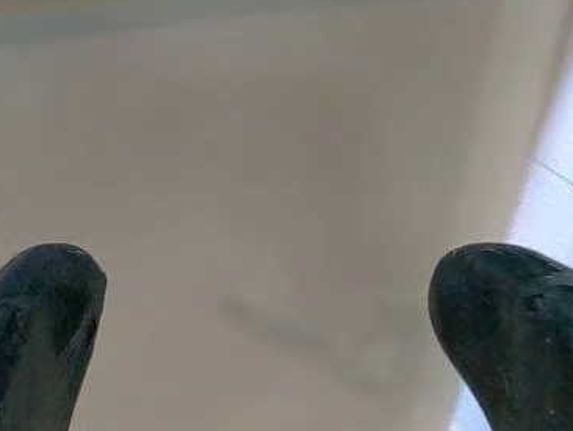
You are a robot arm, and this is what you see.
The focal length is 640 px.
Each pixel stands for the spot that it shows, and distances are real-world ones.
Going straight from the spot at (561, 184) to the spot at (55, 312) covers 51.1 centimetres.
From the lens, the spot at (539, 196) is about 54.5 centimetres away.
From the viewpoint of this photo, the spot at (537, 207) is 55.0 centimetres away.
The distance between the lens and the spot at (55, 312) is 8.0 centimetres.
The distance from the camera to the spot at (533, 76) is 51.1 centimetres.
The distance of the spot at (533, 76) from the spot at (82, 326) is about 48.8 centimetres.
From the lens, the spot at (82, 326) is about 9.2 centimetres away.
